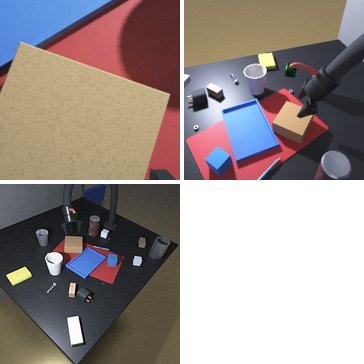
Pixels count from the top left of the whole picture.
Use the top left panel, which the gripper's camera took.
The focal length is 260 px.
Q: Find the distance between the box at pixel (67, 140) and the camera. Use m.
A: Approximately 0.163 m.
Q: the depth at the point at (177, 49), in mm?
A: 218 mm.
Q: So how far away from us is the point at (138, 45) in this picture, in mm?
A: It's roughly 217 mm from the lens.
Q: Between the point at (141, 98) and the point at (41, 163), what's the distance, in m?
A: ~0.074 m
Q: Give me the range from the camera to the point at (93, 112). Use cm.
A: The camera is 16.5 cm from the point at (93, 112).
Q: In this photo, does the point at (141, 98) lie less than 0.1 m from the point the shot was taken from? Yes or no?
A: no
